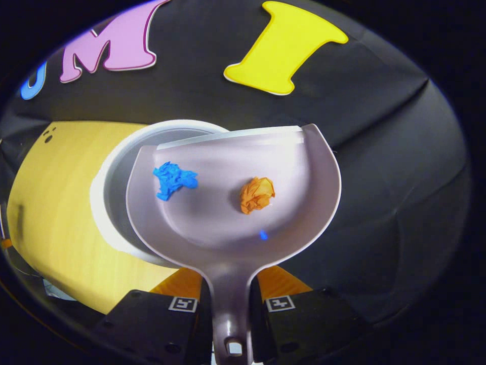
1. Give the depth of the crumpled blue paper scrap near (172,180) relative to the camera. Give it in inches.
6.7
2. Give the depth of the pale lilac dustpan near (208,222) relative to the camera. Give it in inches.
6.2
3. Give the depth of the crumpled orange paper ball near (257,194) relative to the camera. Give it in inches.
6.0
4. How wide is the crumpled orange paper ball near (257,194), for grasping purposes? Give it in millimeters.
35
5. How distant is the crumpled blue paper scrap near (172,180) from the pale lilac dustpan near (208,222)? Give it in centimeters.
6.5
